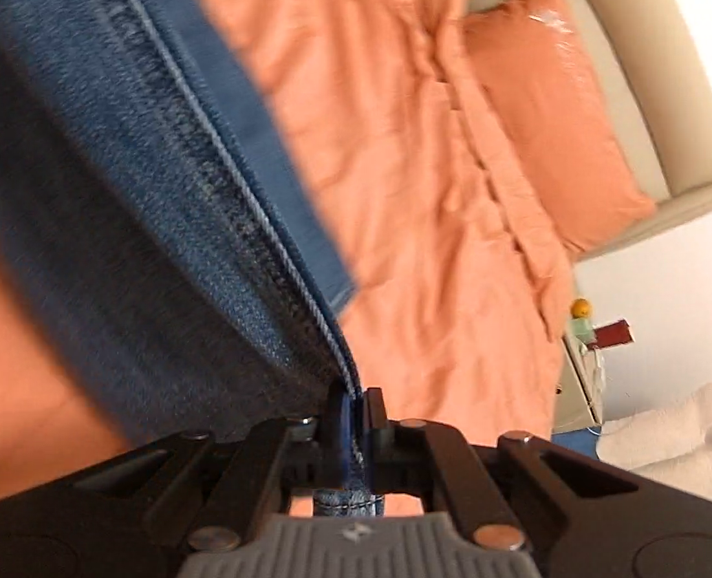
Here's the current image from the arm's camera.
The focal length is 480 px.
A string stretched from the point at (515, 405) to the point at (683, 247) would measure 1026 millimetres.
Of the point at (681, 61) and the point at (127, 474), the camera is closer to the point at (127, 474).
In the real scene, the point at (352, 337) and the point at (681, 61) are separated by 1209 millimetres, point to point.
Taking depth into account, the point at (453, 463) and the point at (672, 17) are 1374 millimetres apart.
